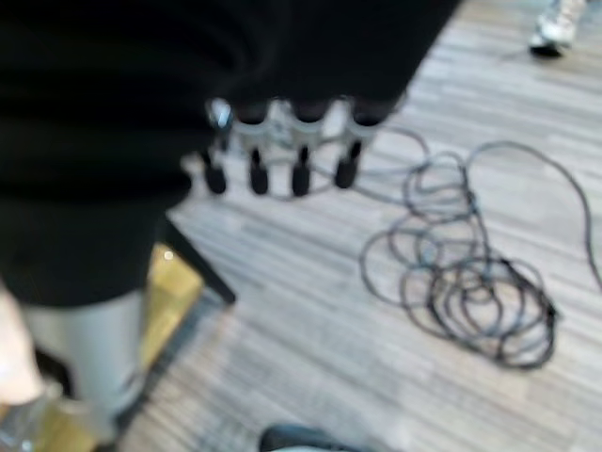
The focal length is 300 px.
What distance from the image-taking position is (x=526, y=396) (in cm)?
48.6

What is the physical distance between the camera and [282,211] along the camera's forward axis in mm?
729

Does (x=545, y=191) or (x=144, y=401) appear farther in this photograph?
(x=545, y=191)

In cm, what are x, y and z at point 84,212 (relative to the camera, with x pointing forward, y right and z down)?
(6.2, -4.2, -0.6)

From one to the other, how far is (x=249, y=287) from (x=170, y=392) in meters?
0.24

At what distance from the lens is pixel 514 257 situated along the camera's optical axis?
60.1 cm

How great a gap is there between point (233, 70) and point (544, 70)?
1188mm

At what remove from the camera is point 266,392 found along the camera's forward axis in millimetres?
541

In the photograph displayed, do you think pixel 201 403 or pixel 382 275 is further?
pixel 382 275

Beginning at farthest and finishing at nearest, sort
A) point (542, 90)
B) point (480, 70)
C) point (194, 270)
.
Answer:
point (480, 70) → point (542, 90) → point (194, 270)

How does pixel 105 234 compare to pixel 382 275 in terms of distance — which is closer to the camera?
pixel 105 234

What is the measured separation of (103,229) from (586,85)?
1.22m

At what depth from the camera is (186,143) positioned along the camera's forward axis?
0.07 metres

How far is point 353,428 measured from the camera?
497 mm

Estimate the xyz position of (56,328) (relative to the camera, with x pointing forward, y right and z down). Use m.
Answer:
(0.080, -0.062, 0.024)

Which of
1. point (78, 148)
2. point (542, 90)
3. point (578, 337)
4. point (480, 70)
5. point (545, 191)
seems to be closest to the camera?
point (78, 148)

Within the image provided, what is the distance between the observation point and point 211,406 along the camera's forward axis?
21.35 inches

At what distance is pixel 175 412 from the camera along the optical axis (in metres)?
0.54

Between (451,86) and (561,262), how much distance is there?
1.878 feet

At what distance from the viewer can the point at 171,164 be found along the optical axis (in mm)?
66

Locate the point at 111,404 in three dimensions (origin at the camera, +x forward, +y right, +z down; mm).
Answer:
(104, -61, 57)

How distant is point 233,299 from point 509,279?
54.4cm

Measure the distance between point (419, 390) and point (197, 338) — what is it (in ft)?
1.39
